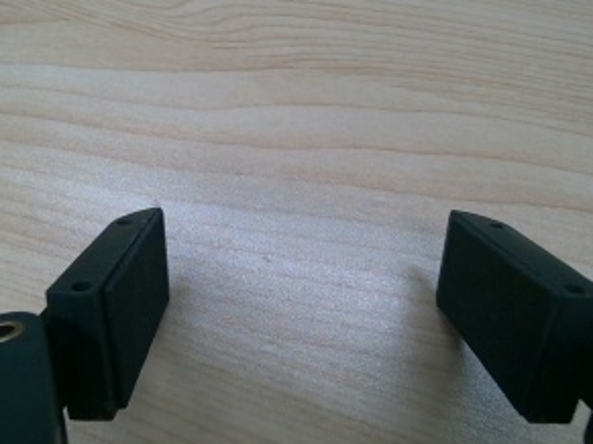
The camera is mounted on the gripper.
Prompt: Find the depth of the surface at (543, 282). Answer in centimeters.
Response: around 6.8cm

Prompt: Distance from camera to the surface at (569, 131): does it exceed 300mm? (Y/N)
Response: N

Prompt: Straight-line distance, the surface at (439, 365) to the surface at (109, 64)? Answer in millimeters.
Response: around 132mm

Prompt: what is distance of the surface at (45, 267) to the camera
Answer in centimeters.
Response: around 10.6cm

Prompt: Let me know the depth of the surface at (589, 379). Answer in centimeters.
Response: around 6.7cm

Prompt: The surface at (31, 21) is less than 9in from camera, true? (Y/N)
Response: Y

